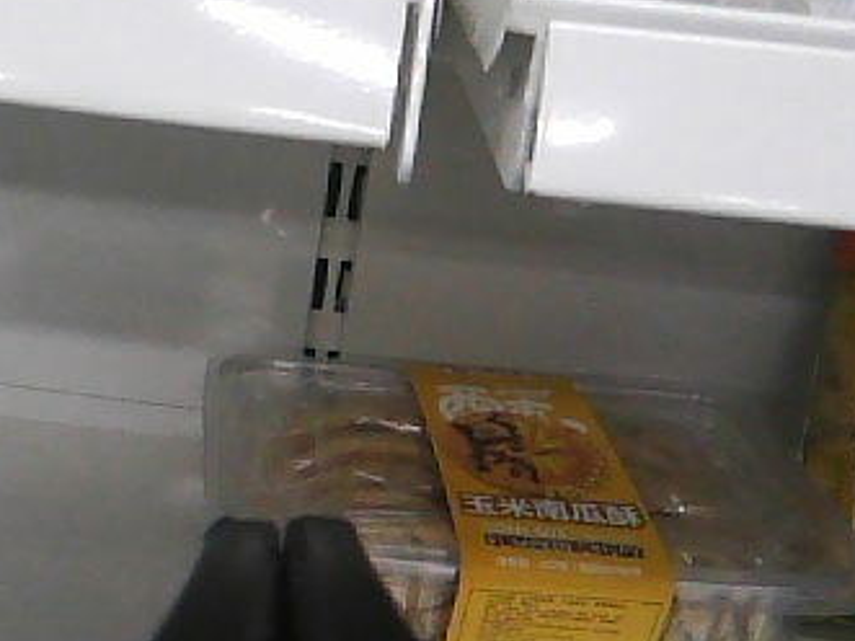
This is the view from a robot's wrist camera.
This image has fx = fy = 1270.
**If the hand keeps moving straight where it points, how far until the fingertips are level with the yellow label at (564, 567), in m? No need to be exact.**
About 0.26 metres.

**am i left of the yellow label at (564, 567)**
Yes.

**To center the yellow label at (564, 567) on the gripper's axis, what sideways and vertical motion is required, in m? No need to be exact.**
0.10 metres to the right, 0.17 metres down.

